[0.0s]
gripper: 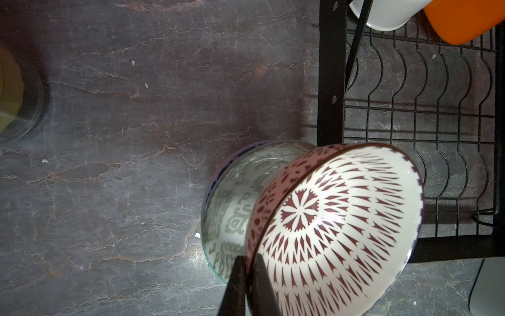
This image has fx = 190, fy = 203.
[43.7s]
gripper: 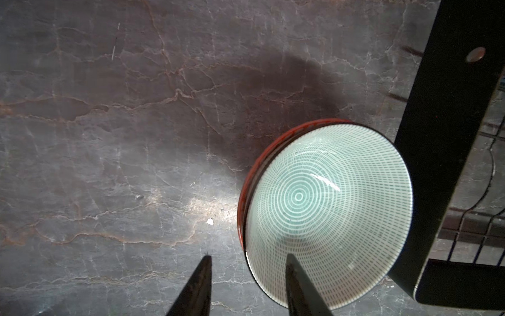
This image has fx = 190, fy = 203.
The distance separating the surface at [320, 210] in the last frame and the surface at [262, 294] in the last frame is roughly 11 cm.
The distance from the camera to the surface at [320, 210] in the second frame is 16 cm.
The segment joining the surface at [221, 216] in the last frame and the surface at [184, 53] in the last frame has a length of 13 cm.
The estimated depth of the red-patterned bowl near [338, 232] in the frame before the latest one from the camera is 15 cm.
